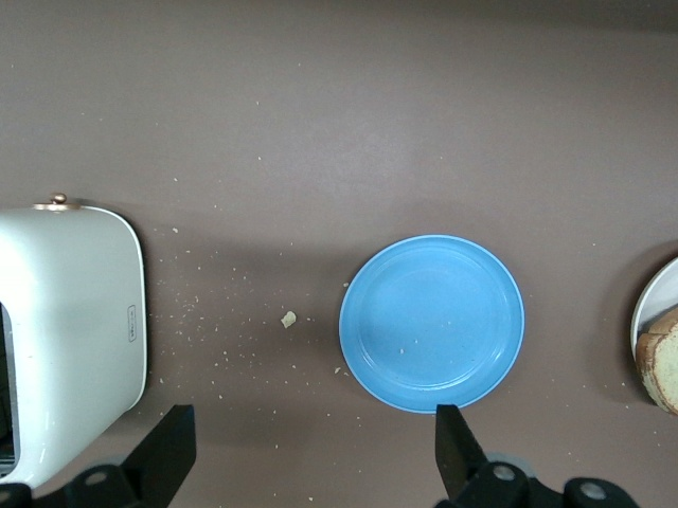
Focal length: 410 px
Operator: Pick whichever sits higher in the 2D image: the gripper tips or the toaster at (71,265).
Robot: the toaster at (71,265)
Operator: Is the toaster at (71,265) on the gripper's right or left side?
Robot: left
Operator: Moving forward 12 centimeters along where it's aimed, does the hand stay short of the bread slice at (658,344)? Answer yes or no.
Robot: yes
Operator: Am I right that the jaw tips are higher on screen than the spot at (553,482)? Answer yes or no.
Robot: yes
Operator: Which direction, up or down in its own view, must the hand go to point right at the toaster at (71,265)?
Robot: up
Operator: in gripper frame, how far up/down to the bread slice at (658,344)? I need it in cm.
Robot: down 5.0
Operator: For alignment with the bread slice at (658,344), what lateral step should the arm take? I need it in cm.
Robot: right 34.0
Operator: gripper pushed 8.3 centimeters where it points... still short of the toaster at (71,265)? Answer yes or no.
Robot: yes
